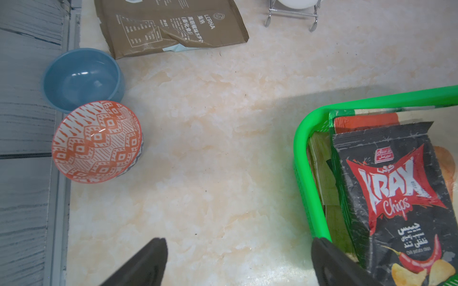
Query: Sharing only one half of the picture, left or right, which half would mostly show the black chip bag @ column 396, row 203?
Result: right
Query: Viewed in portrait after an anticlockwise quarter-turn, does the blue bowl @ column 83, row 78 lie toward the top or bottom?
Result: bottom
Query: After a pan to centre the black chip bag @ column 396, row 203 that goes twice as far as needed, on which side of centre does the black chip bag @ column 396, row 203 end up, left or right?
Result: left
